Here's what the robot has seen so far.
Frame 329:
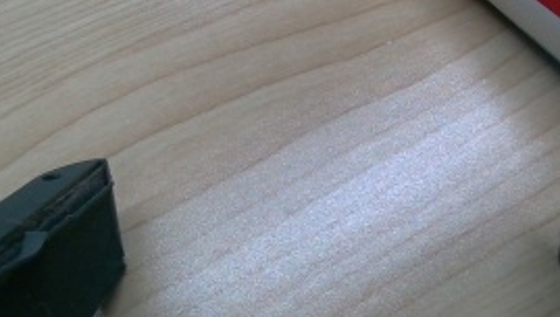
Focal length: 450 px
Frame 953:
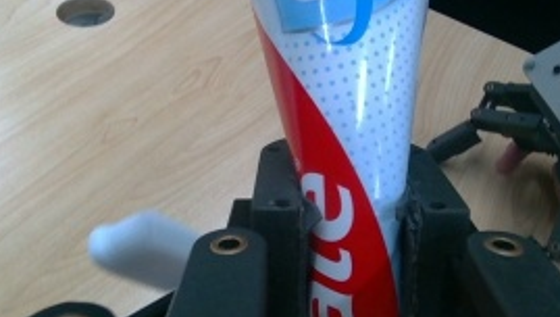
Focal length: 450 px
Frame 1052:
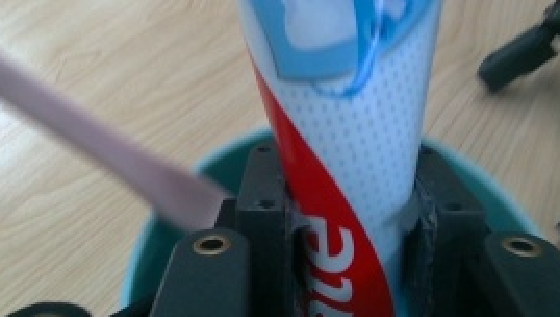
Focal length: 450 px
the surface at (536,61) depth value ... 24.0 centimetres
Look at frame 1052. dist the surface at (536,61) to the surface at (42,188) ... 26.3 centimetres
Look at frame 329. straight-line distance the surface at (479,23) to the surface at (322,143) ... 5.8 centimetres
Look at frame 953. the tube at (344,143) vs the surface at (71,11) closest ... the tube at (344,143)
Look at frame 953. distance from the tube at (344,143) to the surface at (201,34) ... 37.5 centimetres
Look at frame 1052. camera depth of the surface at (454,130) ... 24.0 centimetres
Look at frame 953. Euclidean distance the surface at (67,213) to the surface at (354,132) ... 26.1 centimetres
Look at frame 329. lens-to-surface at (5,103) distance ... 11.8 centimetres
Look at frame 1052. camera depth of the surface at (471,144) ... 23.5 centimetres
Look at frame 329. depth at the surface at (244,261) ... 9.8 centimetres
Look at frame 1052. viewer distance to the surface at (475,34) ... 28.8 centimetres
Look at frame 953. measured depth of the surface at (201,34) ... 42.9 centimetres
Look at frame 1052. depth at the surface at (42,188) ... 22.4 centimetres
